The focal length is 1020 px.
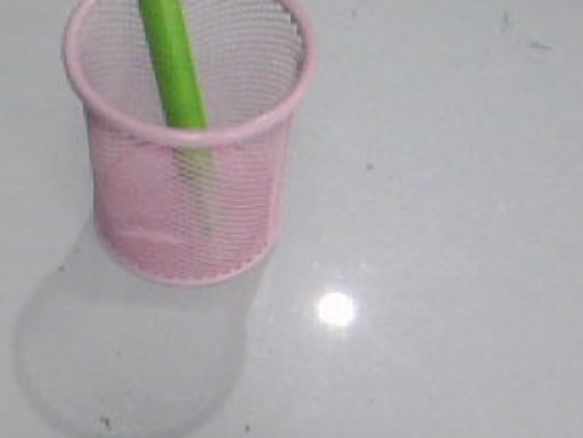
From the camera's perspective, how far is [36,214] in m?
0.434

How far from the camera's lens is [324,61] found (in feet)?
1.657

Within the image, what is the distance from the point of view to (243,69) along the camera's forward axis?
16.07 inches

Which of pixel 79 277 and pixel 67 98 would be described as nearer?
pixel 79 277

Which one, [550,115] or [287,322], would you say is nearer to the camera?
[287,322]

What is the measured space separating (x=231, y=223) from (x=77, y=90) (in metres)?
0.082

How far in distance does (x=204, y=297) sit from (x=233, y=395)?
0.046 meters

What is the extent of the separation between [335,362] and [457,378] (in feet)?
0.160

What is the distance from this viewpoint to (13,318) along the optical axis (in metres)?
0.403

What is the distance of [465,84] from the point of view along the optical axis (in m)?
0.504

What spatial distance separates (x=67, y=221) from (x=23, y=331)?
57mm

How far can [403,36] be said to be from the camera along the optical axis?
51.9 centimetres

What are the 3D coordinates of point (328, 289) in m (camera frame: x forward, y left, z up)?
(0.426, -0.016, -0.029)

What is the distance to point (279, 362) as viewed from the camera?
403 mm

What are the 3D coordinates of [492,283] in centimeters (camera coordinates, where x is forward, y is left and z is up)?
(43.6, -8.4, -2.7)

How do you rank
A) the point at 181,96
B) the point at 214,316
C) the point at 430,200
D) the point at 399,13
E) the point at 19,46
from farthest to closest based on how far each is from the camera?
the point at 399,13
the point at 19,46
the point at 430,200
the point at 214,316
the point at 181,96

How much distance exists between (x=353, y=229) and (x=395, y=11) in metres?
0.139

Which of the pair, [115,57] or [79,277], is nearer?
[115,57]

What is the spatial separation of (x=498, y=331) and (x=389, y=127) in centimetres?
11.4

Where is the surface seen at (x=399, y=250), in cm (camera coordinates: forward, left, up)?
(44.2, -4.6, -1.4)

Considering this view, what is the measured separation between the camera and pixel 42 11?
0.508 meters

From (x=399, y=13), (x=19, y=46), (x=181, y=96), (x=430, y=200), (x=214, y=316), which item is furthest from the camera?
(x=399, y=13)

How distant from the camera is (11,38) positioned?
495 millimetres
